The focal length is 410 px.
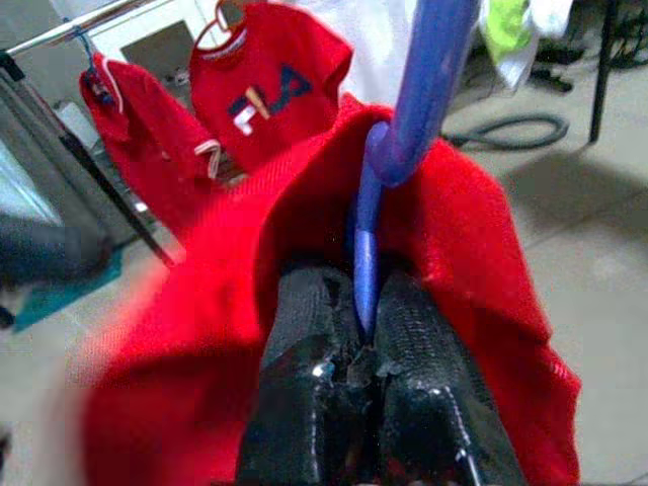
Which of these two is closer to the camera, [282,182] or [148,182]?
[282,182]

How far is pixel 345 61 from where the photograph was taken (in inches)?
32.30

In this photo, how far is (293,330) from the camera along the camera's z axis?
0.215 feet

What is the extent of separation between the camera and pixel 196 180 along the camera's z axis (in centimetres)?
87.5

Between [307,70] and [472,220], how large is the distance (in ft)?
2.75

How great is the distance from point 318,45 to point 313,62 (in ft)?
0.12

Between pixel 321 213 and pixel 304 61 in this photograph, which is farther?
pixel 304 61

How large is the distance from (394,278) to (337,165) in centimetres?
2.6

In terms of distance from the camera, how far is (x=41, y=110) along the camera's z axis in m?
0.82

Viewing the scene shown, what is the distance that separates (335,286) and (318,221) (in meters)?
0.02

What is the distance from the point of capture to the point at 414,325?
0.06m

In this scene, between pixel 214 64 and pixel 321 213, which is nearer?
pixel 321 213

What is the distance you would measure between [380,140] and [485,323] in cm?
5.2

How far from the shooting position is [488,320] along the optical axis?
0.300 ft

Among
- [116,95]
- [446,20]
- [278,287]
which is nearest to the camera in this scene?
[446,20]

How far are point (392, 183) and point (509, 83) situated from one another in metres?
0.74

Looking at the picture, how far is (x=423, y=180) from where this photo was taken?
8.7 centimetres

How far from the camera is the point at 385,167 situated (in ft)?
0.21

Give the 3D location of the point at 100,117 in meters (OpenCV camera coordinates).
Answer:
(-0.498, -0.274, 0.884)

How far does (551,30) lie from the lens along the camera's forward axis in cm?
57.8

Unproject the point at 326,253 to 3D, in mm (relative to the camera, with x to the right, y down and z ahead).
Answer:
(0, 3, 90)

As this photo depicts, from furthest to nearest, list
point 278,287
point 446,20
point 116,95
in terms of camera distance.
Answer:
point 116,95, point 278,287, point 446,20

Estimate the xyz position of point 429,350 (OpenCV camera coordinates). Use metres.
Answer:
(0.015, 0.016, 0.060)
